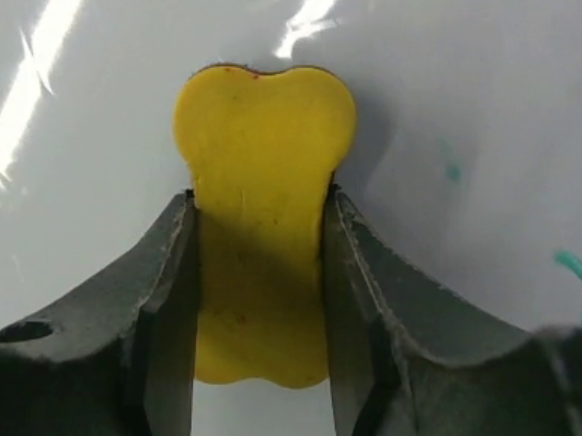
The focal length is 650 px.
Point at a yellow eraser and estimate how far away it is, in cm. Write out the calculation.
Position in the image: (263, 124)
Endpoints: (255, 376), (266, 75)
Span in pixels = sqrt((266 - 255)**2 + (376 - 75)**2) = 301 px
Actual span ~ 6.5 cm
Distance = focal length * actual span / span in pixels = 650 * 6.5 / 301 = 14.0 cm
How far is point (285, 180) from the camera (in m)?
0.133
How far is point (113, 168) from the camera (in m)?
0.162
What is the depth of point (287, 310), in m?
0.137
